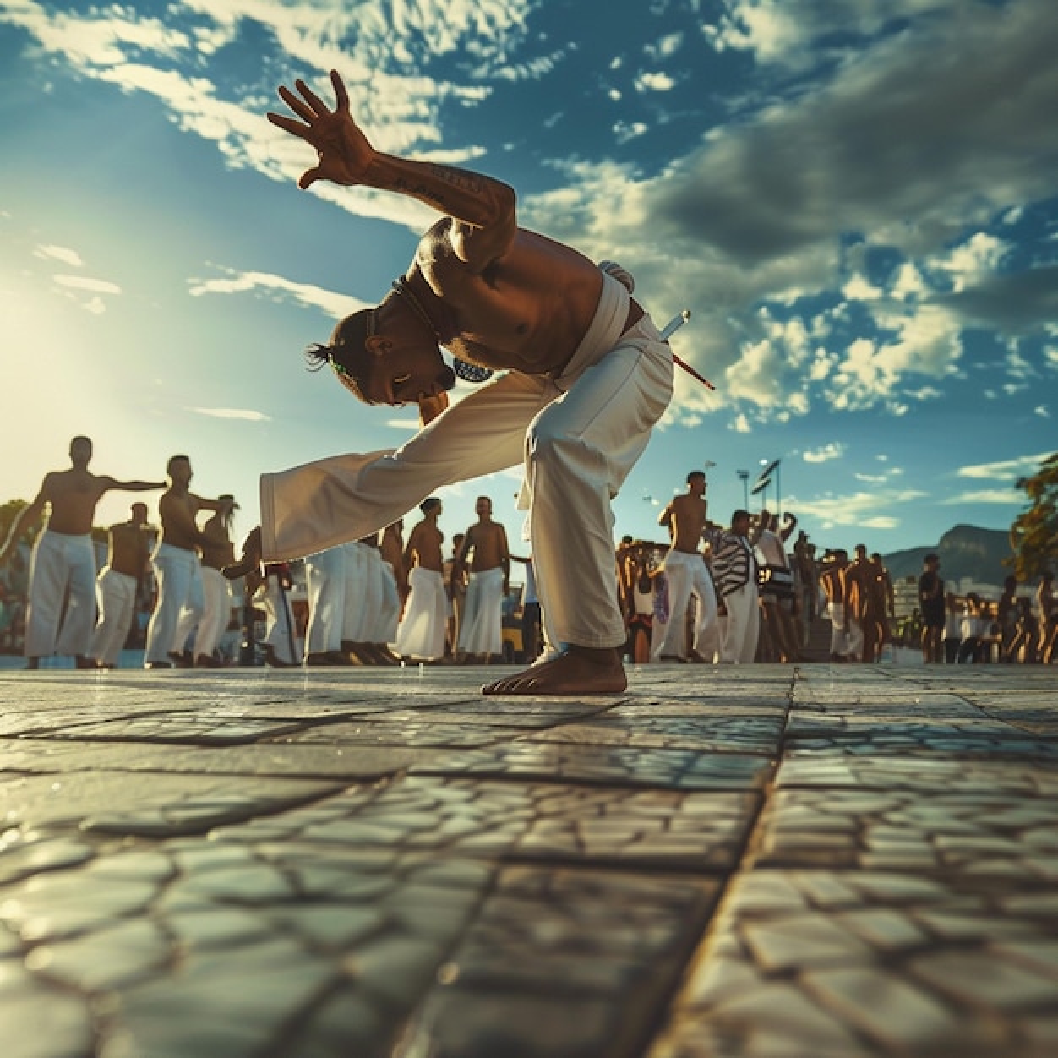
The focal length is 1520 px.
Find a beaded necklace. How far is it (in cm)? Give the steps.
Pixel: (441, 338)
Endpoints: (394, 279), (479, 381)
Apparent size = √((479 − 394)² + (381 − 279)²) = 133 px
Real size ≈ 25.1 cm
Distance = focal length × real size ÷ apparent size = 1520 × 25.1 ÷ 133 = 286.9 cm
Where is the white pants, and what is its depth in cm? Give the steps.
Pixel: (501, 436)
Endpoints: (264, 541), (659, 416)
Apparent size = √((659 − 264)² + (541 − 416)²) = 414 px
Real size ≈ 74.6 cm
Distance = focal length × real size ÷ apparent size = 1520 × 74.6 ÷ 414 = 273.9 cm
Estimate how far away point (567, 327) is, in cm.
272.2
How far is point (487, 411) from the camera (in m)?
2.91
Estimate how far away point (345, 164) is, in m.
2.35
